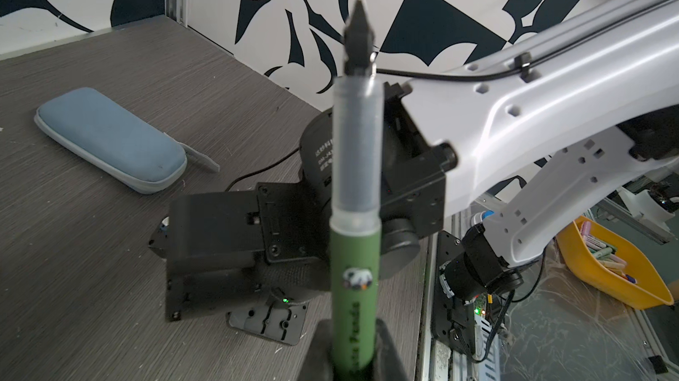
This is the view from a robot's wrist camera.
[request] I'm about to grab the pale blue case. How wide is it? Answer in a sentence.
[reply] The real-world width of the pale blue case is close to 0.079 m.
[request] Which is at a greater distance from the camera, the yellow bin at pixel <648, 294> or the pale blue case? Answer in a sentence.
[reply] Between the pale blue case and the yellow bin at pixel <648, 294>, the one that lies farther from the camera is the yellow bin.
